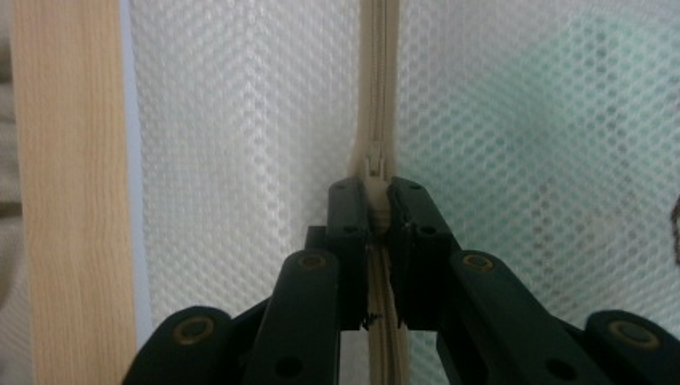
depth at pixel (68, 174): 13.8 cm
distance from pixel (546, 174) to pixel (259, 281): 11.1 cm
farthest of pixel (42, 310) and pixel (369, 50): pixel (42, 310)
